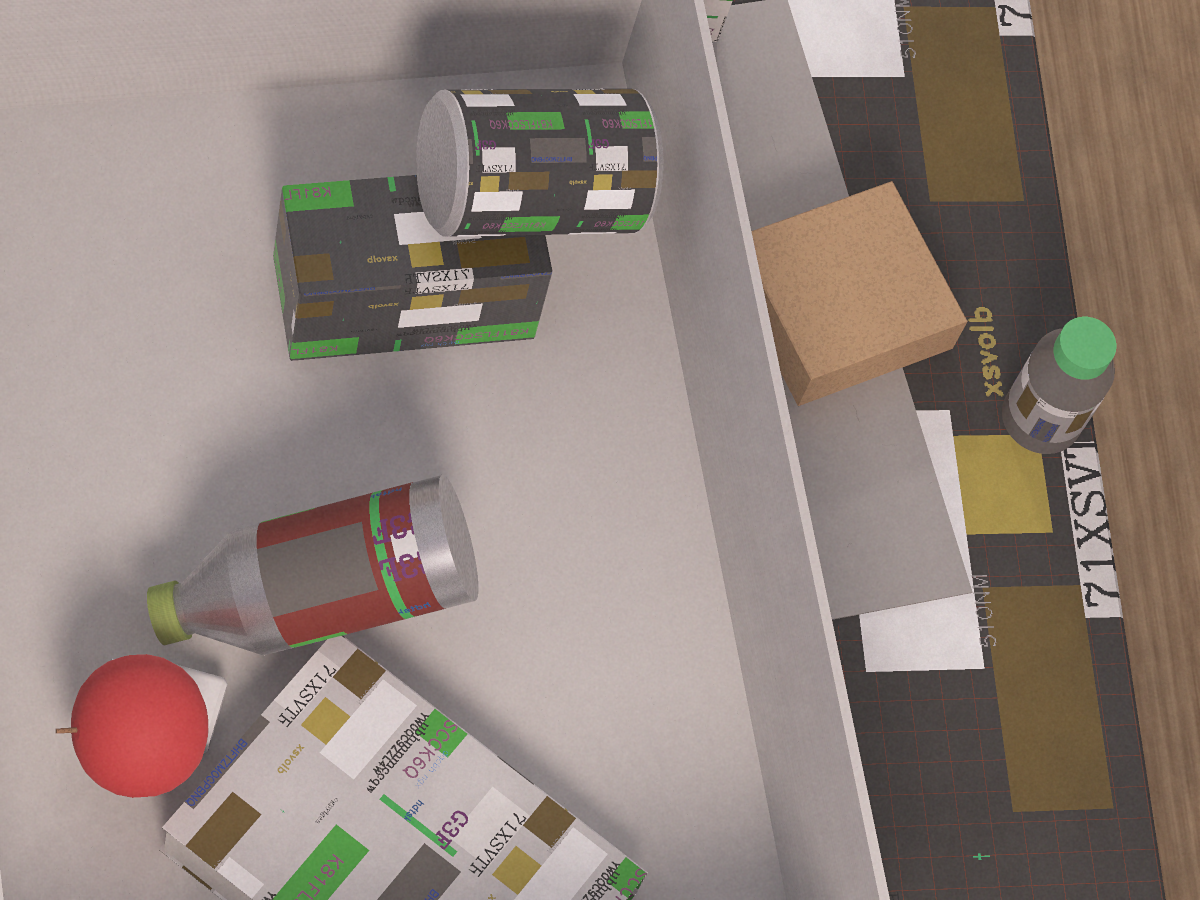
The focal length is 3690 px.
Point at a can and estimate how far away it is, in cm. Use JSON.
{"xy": [538, 161], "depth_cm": 183.7}
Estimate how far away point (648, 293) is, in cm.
197.5
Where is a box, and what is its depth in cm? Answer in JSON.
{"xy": [853, 293], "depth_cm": 195.7}
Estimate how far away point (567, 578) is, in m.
1.901
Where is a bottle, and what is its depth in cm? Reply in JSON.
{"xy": [326, 572], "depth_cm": 178.5}
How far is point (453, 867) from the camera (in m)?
1.791
